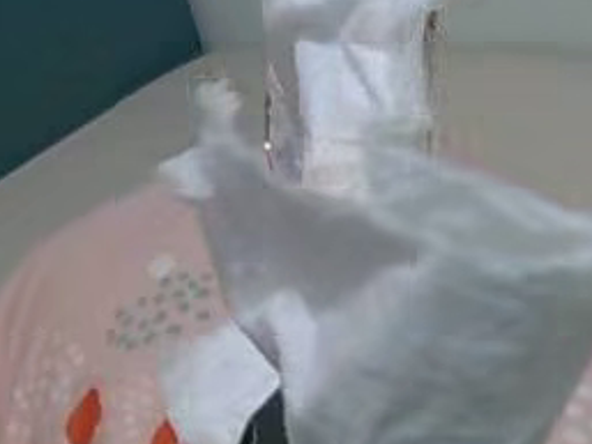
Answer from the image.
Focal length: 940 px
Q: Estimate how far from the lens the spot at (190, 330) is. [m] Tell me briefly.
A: The spot at (190, 330) sits 0.445 m from the camera.
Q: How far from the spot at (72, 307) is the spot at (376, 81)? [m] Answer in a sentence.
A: The segment joining the spot at (376, 81) and the spot at (72, 307) has a length of 0.477 m.
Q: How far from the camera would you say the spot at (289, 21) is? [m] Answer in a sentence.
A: As far as I can tell, the spot at (289, 21) is 0.079 m from the camera.
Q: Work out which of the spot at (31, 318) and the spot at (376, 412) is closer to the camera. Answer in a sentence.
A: The spot at (31, 318) and the spot at (376, 412) differ in depth, and the closer of them is the spot at (376, 412).
